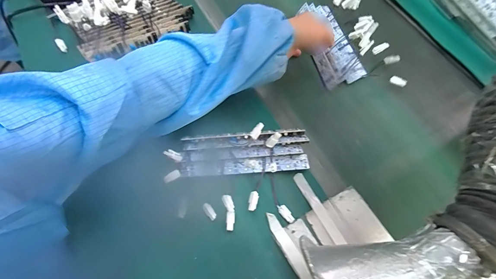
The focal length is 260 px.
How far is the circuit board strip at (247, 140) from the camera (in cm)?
41.2
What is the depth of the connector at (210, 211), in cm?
37.3
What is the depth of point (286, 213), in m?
0.371
